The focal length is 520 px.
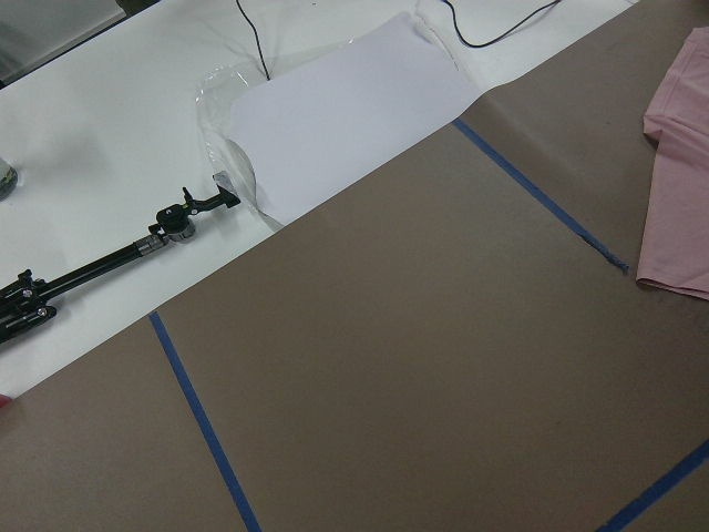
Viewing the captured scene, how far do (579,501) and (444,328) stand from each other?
177 millimetres

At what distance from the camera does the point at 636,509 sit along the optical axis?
394 mm

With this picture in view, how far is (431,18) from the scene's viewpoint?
0.848 m

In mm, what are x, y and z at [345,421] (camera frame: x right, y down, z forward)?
(-9, 137, 463)

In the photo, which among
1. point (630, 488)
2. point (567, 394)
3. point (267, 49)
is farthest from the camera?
point (267, 49)

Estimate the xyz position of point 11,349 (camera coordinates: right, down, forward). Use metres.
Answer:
(-0.452, 0.106, 0.675)

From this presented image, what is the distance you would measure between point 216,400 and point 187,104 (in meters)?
0.539

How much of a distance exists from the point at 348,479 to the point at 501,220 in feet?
0.959

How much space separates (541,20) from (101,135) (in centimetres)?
72.7

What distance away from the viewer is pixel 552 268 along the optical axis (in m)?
0.496

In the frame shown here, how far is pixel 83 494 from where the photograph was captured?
1.548ft

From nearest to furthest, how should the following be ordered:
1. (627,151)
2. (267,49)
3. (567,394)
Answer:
(567,394), (627,151), (267,49)

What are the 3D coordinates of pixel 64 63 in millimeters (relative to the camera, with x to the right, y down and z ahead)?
(-534, -378, 944)

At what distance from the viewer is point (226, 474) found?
18.09 inches

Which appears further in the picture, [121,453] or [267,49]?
[267,49]

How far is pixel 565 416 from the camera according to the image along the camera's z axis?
17.08 inches

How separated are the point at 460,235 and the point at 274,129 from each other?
378 mm

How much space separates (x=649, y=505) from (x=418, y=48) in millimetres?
674

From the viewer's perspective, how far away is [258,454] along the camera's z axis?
462 mm

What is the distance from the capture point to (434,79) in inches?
30.02

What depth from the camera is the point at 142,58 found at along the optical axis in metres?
0.913

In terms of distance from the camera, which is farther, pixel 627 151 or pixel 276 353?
pixel 627 151

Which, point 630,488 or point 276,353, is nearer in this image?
point 630,488
